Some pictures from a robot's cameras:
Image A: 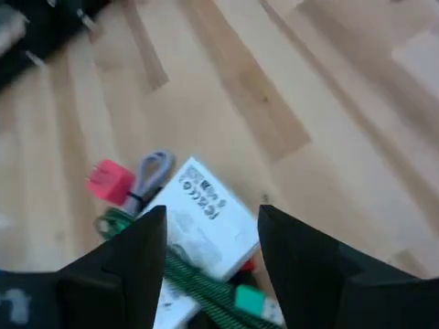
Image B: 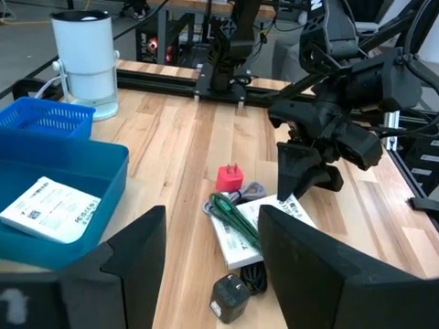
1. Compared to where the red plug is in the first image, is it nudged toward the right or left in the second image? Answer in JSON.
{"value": "right"}
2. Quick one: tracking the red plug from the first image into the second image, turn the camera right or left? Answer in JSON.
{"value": "right"}
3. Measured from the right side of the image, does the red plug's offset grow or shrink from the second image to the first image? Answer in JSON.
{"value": "grow"}
